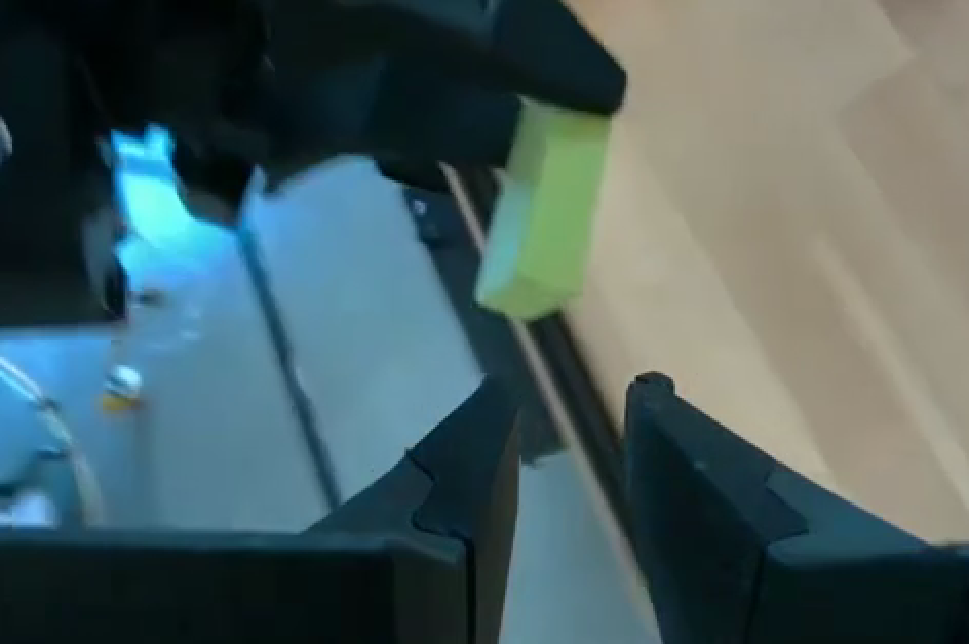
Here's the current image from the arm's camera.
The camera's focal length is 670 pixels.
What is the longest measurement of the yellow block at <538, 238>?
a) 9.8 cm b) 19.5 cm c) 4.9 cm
c
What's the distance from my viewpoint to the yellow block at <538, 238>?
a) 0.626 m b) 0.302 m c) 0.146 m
c
